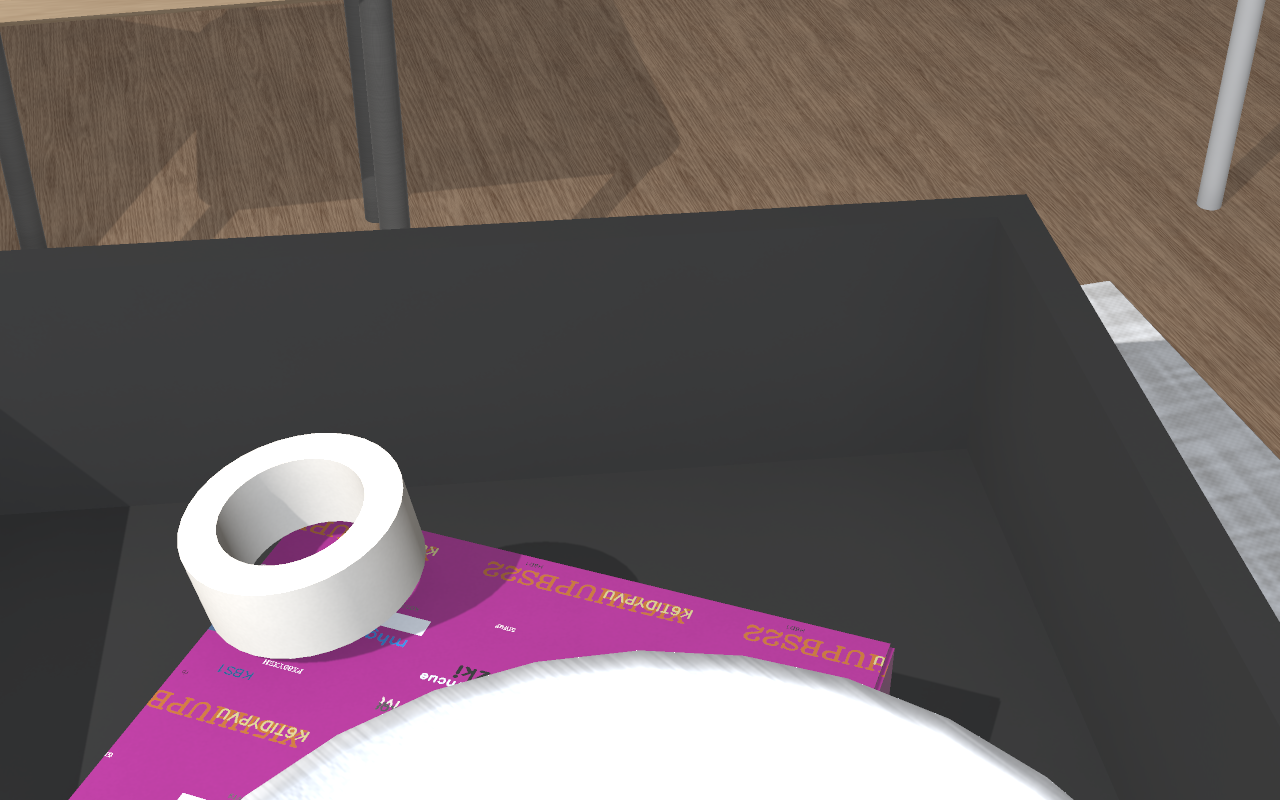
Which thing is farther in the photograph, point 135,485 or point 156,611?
point 135,485

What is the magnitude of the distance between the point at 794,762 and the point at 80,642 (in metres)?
0.225

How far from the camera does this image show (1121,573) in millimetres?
377

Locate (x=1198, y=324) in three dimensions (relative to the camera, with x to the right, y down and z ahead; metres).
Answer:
(0.584, -0.079, 1.889)

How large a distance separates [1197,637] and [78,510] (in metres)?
0.281

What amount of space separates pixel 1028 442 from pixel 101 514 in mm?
235

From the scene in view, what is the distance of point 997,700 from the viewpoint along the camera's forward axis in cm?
41.1

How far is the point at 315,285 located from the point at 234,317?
22 millimetres

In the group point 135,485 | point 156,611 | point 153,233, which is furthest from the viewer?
point 153,233

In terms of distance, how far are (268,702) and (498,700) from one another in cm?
11.2

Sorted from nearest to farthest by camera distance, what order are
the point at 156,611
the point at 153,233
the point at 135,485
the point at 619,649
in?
the point at 619,649, the point at 156,611, the point at 135,485, the point at 153,233

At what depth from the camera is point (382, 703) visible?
36.5 cm

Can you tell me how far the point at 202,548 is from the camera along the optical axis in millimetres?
374

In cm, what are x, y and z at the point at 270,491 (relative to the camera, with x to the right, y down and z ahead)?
(-8.1, 2.0, 39.3)

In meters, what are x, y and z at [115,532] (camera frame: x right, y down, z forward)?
(-0.134, 0.034, 0.460)

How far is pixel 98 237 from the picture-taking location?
6.665 feet

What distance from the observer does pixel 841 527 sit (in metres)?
0.462

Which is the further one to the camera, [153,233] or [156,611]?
[153,233]

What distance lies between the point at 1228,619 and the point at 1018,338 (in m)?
0.123

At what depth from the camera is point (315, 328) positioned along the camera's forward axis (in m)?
0.444

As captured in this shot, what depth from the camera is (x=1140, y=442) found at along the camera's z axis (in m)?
0.371

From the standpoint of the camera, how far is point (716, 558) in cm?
45.2

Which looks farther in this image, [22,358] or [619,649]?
[22,358]
